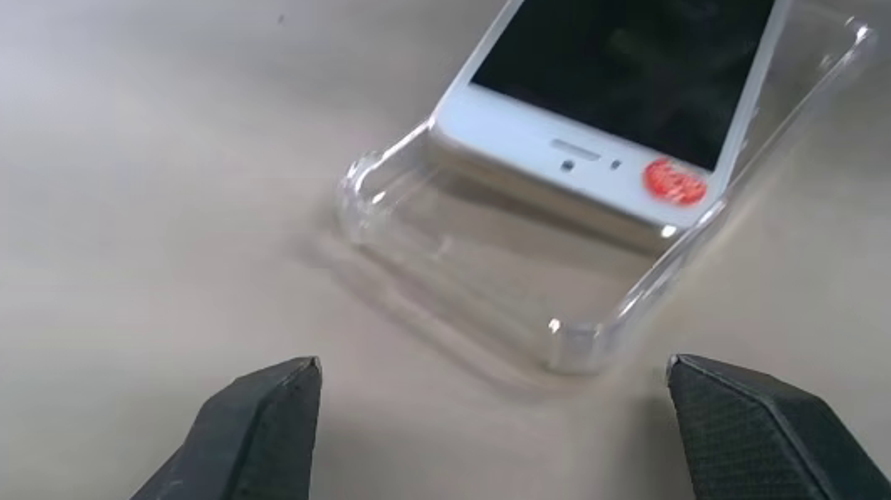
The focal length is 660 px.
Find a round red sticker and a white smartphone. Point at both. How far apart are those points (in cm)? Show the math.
Round red sticker: pixel (666, 180), depth ~ 10.9 cm
White smartphone: pixel (611, 88), depth ~ 12.1 cm
Gap in the image plane ~ 2.1 cm
Depth gap = 12.1 - 10.9 = 1.2 cm
Distance = sqrt(gap in the image plane**2 + depth gap**2) = sqrt(2.1**2 + 1.2**2) = 2.4 cm
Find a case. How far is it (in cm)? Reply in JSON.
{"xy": [541, 286], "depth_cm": 11.7}
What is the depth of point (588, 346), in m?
0.108
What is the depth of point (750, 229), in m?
0.123
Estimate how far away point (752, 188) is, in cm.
12.8
